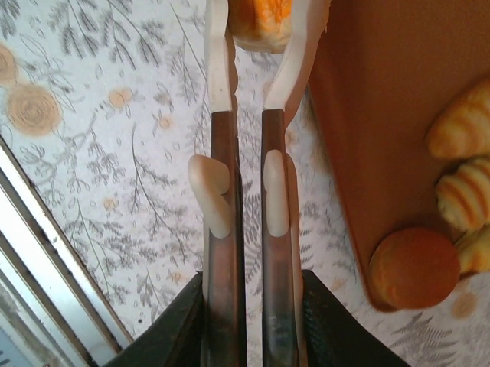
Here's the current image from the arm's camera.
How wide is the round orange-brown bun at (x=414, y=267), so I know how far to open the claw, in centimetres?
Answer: Around 8.8 cm.
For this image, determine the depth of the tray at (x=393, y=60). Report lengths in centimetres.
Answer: Around 27.9 cm.
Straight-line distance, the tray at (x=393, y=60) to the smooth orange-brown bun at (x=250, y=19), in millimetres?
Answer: Around 228 mm.
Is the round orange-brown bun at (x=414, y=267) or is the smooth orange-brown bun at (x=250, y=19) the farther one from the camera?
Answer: The round orange-brown bun.
